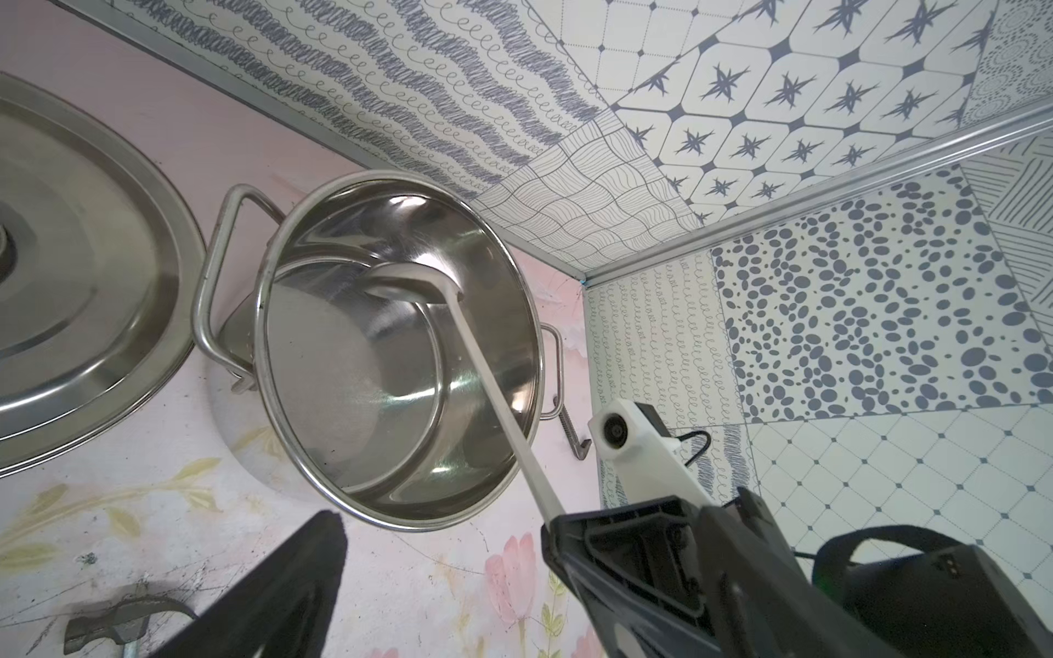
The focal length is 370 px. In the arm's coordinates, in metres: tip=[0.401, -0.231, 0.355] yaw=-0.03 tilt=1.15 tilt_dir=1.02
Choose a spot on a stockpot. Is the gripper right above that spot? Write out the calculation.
Stockpot: at (504, 284)
Going straight down, the gripper lands at: (216, 516)
Offset right in the image ≈ 0.168 m
Offset up in the image ≈ 0.212 m
Image right, in the arm's axes = (cos(yaw), sin(yaw)) = (cos(-0.03), sin(-0.03)) = (1.000, -0.030)
Image up, in the arm's axes = (-sin(yaw), cos(yaw)) = (0.030, 1.000)
Move = offset right × image right + offset up × image up = 0.168 × (1.000, -0.030) + 0.212 × (0.030, 1.000) = (0.174, 0.207) m
Target = tip + move = (0.401, -0.231) + (0.174, 0.207) = (0.575, -0.024) m
Distance to move = √(0.174² + 0.207²) = 0.270 m
Lined up (within 0.02 m)? 0.270 ≥ 0.02, so no
